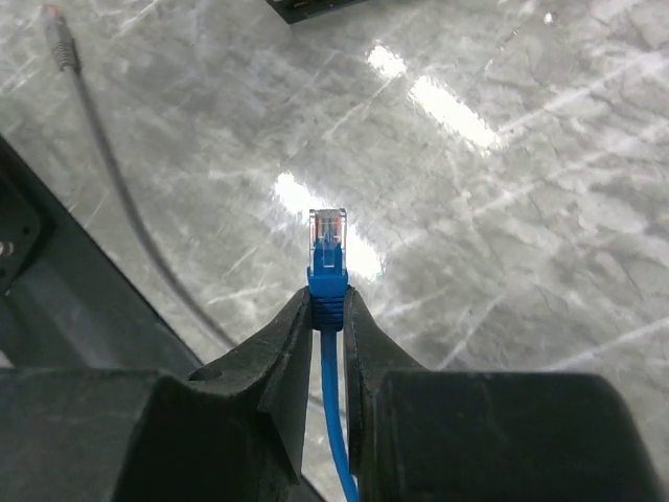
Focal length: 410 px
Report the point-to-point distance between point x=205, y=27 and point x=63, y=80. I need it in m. 0.117 m.
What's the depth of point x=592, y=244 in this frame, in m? 0.179 m.
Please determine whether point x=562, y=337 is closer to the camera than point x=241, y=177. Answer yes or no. Yes.
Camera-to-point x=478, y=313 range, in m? 0.196 m.
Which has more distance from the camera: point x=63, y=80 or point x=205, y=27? Point x=63, y=80.
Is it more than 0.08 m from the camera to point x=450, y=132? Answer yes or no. Yes.
